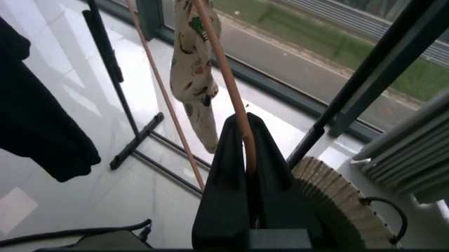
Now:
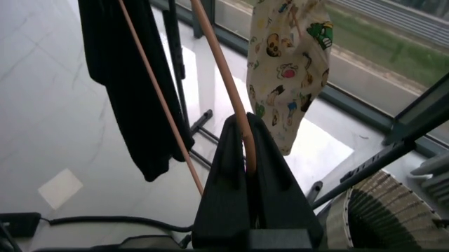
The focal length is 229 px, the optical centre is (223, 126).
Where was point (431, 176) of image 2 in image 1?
[370, 160]
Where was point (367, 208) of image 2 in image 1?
[310, 195]
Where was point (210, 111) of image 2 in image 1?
[160, 114]
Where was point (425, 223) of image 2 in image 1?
[354, 203]
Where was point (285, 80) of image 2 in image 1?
[198, 76]
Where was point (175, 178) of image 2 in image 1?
[124, 185]
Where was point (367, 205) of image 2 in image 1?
[310, 192]
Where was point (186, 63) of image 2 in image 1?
[135, 66]
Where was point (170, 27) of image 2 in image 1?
[95, 28]
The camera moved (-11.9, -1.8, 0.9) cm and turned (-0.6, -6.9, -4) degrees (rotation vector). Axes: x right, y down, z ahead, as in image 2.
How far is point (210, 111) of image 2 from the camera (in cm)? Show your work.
Match in image 1: (160, 114)
Lens distortion: small
Corrected for the turn = (160, 114) rotated by (0.6, 6.9, 4) degrees = (190, 109)
Shift in x = 190 - 210 = -20 px
Pixels from centre = 190 - 223 = -33 px
Depth = (focal length * move right - pixels from centre * move ahead) / shift = (229 * (-11.9) - (-33) * 0.9) / (-20) = (-2725.1 - (-29.7)) / (-20) = -2695.4 / (-20) = 134.8 cm
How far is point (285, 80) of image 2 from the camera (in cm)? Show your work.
Match in image 1: (198, 76)
Lens distortion: small
Corrected for the turn = (198, 76) rotated by (0.6, 6.9, 4) degrees = (229, 73)
Shift in x = 229 - 285 = -56 px
Pixels from centre = 229 - 223 = 6 px
Depth = (focal length * move right - pixels from centre * move ahead) / shift = (229 * (-11.9) - 6 * 0.9) / (-56) = (-2725.1 - 5.4) / (-56) = -2730.5 / (-56) = 48.8 cm
